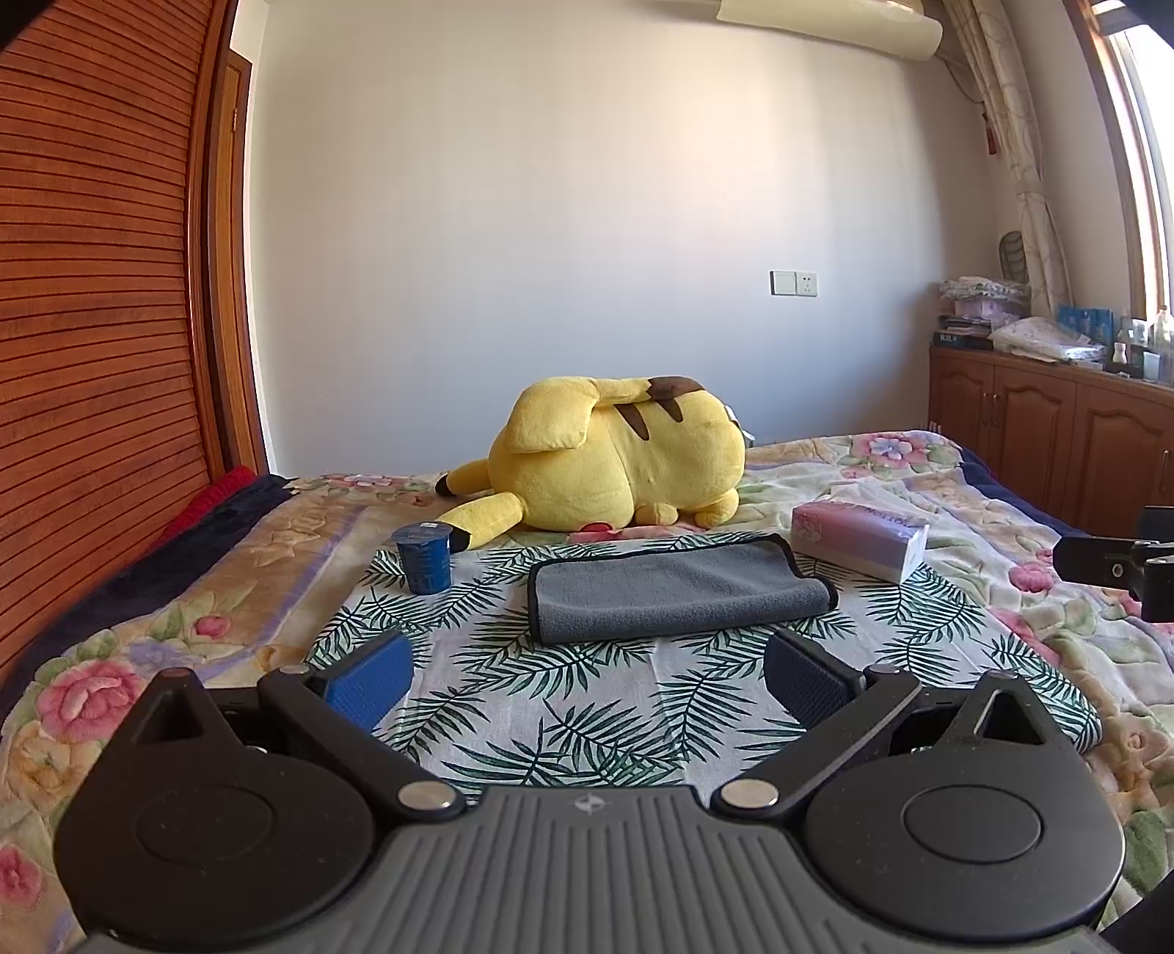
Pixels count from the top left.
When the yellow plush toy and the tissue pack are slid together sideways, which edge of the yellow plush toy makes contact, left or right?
right
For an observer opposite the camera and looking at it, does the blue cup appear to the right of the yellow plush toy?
yes
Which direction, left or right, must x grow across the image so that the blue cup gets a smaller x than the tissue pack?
right
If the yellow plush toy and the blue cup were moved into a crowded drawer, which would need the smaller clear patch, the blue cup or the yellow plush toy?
the blue cup
